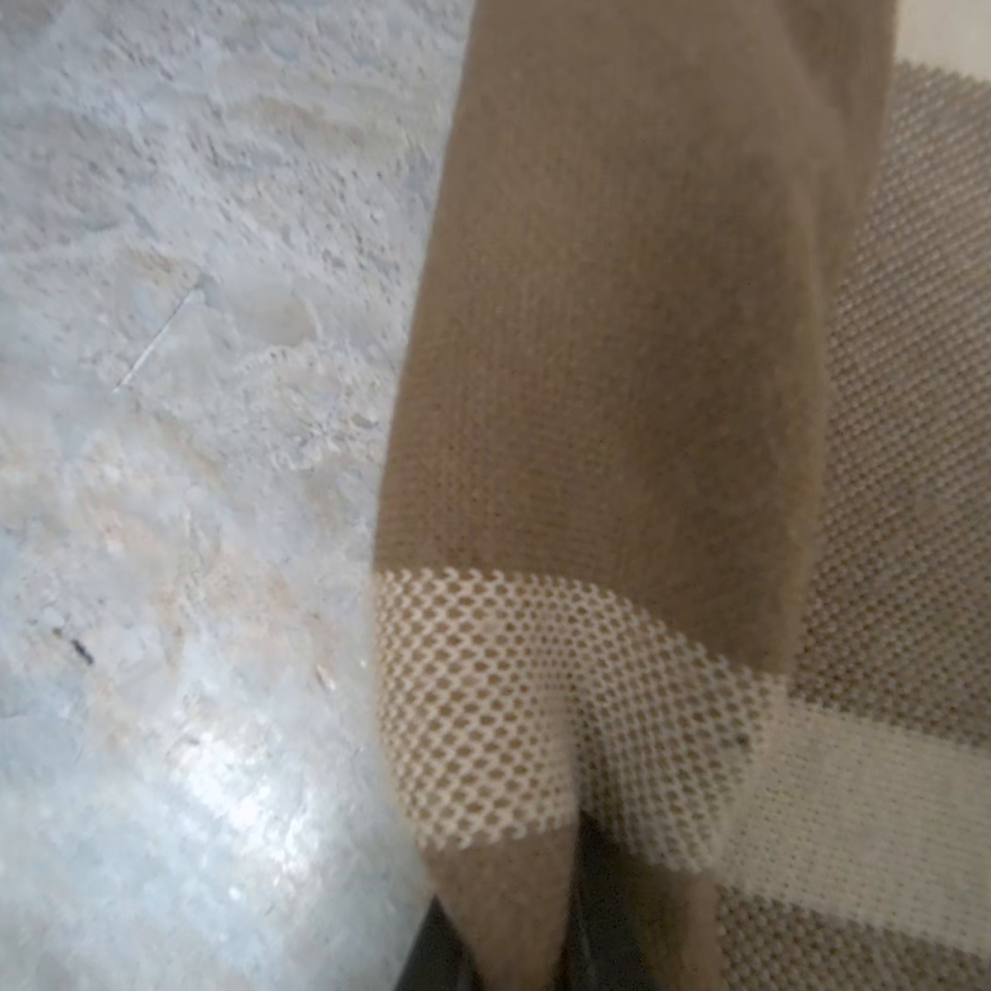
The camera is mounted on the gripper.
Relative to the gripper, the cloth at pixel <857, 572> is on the right.
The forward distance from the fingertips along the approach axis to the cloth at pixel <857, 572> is 1.9 cm.
